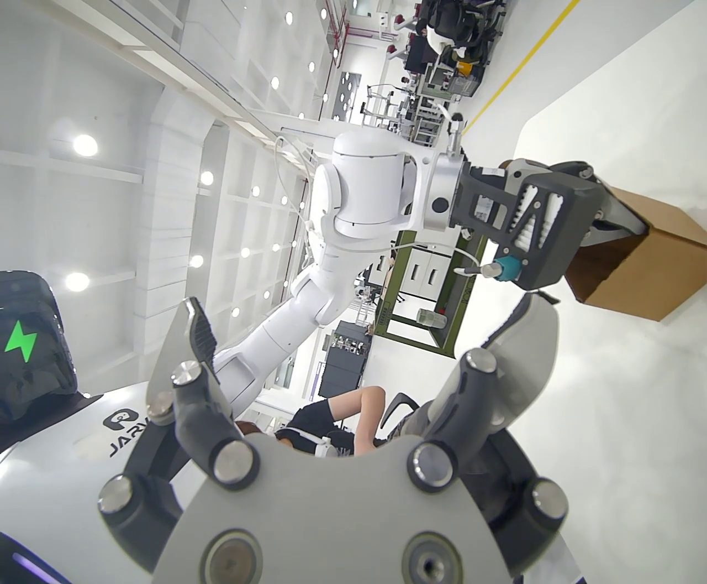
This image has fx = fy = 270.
> Out of the point at x=247, y=59 and the point at x=325, y=59, which one is the farther away? Use a full sentence.
Comparing the point at x=325, y=59 and the point at x=247, y=59, the more distant object is the point at x=325, y=59.
> For this image, is the camera closer to the point at x=310, y=86 or not, when compared with the point at x=181, y=88? (yes/no)
No.
> What's the depth of the point at x=297, y=99 in this frame? Round it. Use a full sentence.
In this image, the depth of the point at x=297, y=99 is roughly 5.8 meters.
> What distance separates the point at x=494, y=323 from the camera? Round it. Use a full sentence.
The point at x=494, y=323 appears at a camera distance of 0.5 meters.
> Give the 3D distance separating the point at x=247, y=59 and the point at x=310, y=86. Round it. Use a full sentence.
The real-world distance between the point at x=247, y=59 and the point at x=310, y=86 is approximately 2.1 meters.
> Quick sanity check: the point at x=517, y=95 more than 1 meter out from the camera? (yes/no)
Yes.
> I'm wondering how far the point at x=297, y=99 is from the point at x=325, y=59. Round it. Use a full sentence.
A string stretched from the point at x=325, y=59 to the point at x=297, y=99 would measure 1.4 meters.
